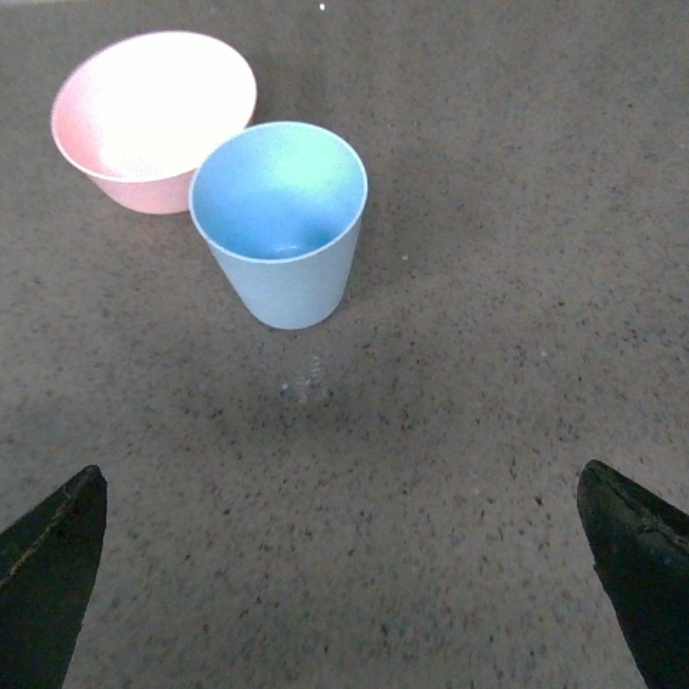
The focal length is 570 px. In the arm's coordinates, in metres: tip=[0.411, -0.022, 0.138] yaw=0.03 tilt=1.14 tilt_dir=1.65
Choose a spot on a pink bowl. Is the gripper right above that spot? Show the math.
Pink bowl: pixel (152, 121)
Spot straight below the gripper: (348, 635)
Offset right in the picture: about -0.114 m
Offset up in the picture: about 0.301 m
Picture right, in the arm's axes = (cos(yaw), sin(yaw)) = (cos(0.03), sin(0.03)) = (1.000, 0.030)
Picture up, in the arm's axes = (-sin(yaw), cos(yaw)) = (-0.030, 1.000)
Move = offset right * picture right + offset up * picture up = -0.114 * (1.000, 0.030) + 0.301 * (-0.030, 1.000) = (-0.123, 0.298) m
New position = tip + move = (0.411, -0.022) + (-0.123, 0.298) = (0.288, 0.276) m
Length of the move = sqrt((-0.123)^2 + 0.298^2) = 0.322 m
Lined up (within 0.02 m)? 0.322 >= 0.02, so no
